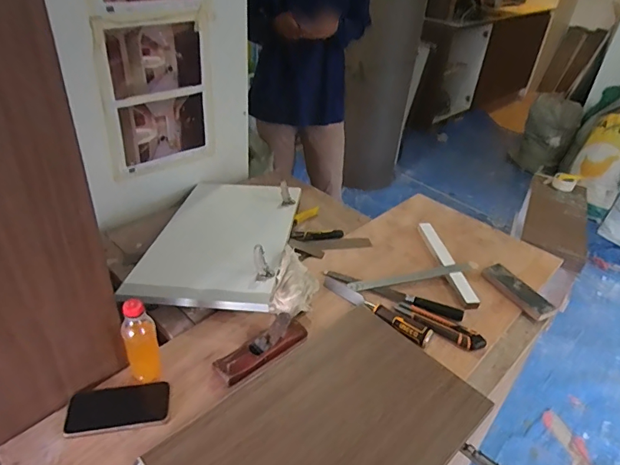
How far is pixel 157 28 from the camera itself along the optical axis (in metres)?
1.080

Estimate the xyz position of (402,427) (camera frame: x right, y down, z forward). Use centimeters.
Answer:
(15.5, 32.7, 75.4)

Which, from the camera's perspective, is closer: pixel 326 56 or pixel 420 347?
pixel 420 347

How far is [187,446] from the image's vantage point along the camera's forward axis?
0.705 m

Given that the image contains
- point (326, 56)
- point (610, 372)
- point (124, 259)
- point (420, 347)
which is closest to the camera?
point (420, 347)

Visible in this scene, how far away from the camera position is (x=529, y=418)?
169.0 centimetres

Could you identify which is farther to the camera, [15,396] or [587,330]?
[587,330]

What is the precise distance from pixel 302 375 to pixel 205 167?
0.794 metres

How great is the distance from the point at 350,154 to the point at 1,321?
7.993ft

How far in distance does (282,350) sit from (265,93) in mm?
1148

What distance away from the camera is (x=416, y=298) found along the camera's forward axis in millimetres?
1024

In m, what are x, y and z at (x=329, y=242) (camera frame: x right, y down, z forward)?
(0.051, 0.028, 1.201)

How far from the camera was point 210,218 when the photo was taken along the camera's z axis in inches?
47.44

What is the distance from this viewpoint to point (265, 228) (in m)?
1.160

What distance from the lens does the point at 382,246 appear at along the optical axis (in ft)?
3.922

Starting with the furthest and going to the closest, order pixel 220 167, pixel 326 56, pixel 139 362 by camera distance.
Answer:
pixel 326 56 → pixel 220 167 → pixel 139 362

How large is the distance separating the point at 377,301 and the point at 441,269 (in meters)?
0.210

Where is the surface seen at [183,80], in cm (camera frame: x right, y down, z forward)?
(-33.8, -40.5, 120.1)

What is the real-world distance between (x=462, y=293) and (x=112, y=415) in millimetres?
757

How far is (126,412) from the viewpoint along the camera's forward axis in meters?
0.755

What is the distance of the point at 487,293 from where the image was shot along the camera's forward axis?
3.514 feet

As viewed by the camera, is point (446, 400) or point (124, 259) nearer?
point (446, 400)

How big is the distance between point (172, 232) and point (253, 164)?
22.60 inches
